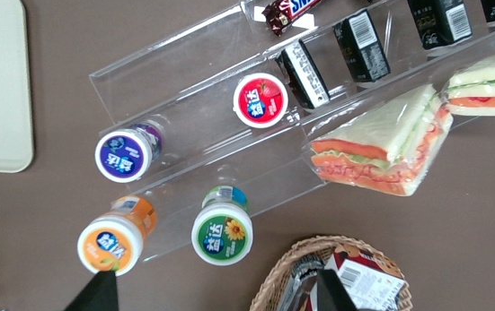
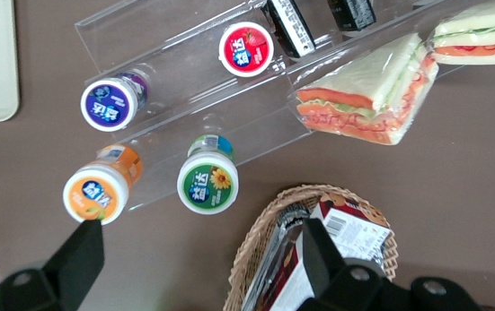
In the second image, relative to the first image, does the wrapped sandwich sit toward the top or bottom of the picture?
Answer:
top
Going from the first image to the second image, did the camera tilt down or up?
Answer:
down
